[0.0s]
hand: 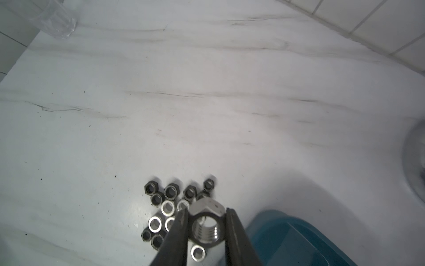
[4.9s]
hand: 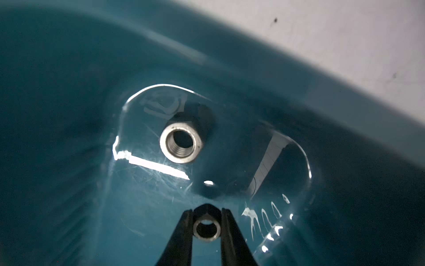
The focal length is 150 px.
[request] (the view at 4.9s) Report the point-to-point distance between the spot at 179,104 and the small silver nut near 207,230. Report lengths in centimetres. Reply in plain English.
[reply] 7 cm
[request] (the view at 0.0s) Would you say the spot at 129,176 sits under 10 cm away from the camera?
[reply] no
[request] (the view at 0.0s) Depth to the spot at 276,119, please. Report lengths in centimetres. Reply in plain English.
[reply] Roughly 25 cm from the viewpoint.
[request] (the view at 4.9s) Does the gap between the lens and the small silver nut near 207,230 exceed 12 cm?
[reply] no
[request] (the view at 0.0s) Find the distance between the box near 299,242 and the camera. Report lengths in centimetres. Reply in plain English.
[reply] Its depth is about 22 cm.
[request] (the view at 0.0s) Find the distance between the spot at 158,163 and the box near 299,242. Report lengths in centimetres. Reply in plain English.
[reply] Just about 25 cm.
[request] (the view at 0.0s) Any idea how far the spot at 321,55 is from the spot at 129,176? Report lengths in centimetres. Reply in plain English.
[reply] Roughly 39 cm in a straight line.
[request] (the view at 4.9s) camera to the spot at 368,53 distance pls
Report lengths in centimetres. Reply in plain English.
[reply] 8 cm, roughly.
